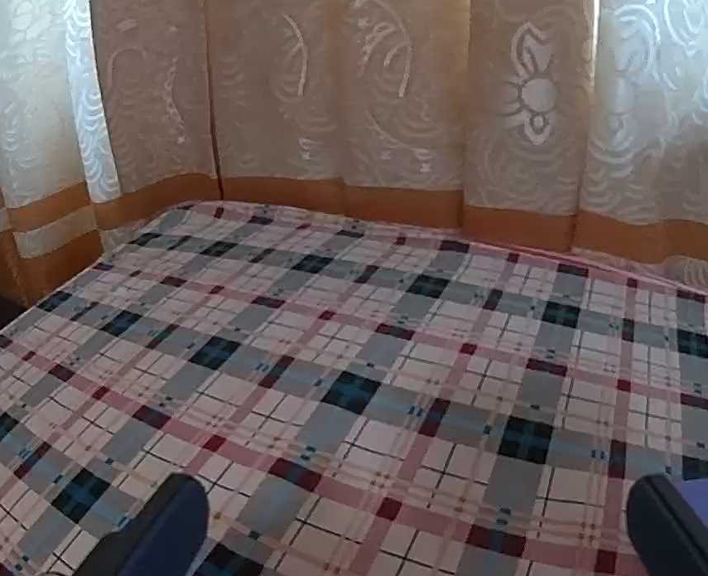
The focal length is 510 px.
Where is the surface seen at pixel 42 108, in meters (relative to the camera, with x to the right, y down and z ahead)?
(-0.345, -0.202, 0.455)

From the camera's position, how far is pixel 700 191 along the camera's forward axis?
0.302 metres

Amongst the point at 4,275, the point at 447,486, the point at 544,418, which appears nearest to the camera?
the point at 447,486

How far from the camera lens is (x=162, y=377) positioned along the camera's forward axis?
0.823ft

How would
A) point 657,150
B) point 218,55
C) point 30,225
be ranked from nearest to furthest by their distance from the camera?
point 657,150 → point 218,55 → point 30,225

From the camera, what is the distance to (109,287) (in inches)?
13.46

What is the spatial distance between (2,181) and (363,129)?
1.451 feet

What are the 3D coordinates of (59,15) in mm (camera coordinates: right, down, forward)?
(-302, -277, 392)

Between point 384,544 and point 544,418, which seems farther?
point 544,418

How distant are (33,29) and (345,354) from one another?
49.6cm

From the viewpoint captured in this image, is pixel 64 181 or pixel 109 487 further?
pixel 64 181

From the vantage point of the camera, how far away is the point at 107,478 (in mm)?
192

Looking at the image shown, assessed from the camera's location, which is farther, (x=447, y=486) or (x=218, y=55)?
(x=218, y=55)

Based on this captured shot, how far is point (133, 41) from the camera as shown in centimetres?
38.4

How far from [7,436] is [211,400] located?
12.0 centimetres

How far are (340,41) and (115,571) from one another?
0.356m

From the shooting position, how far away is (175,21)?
37.7cm

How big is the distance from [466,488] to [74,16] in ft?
1.639

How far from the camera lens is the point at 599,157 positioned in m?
0.297

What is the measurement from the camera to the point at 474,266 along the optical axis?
33.6 centimetres

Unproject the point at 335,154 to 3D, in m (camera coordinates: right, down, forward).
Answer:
(-0.016, -0.107, 0.396)

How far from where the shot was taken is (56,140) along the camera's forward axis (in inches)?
18.80

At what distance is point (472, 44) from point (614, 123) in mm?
105
